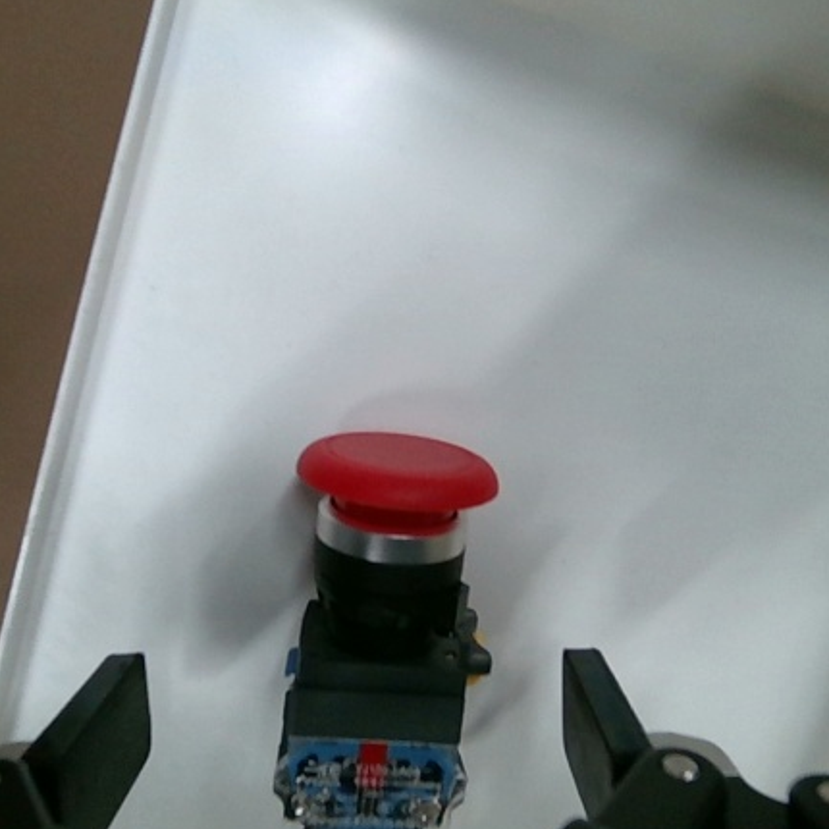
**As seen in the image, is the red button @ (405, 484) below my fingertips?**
no

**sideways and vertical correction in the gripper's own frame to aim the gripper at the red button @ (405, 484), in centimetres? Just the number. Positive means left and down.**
[-1.2, -3.6]

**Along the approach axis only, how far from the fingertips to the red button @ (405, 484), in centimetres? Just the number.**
2.4

